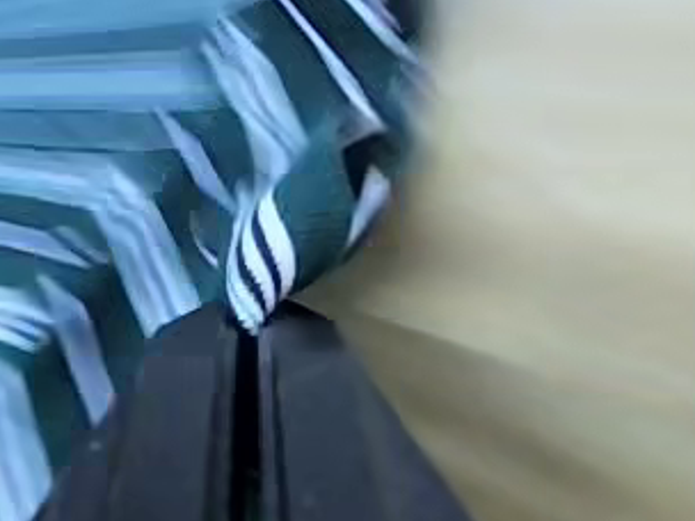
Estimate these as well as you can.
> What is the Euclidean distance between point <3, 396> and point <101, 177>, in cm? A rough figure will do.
6 cm.
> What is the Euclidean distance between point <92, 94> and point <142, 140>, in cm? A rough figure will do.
3 cm.
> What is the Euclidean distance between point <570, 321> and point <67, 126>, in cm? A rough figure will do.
13 cm.
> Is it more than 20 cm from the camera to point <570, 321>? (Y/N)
N.
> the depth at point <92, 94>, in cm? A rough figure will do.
18 cm.
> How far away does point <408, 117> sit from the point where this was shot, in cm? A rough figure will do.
15 cm.
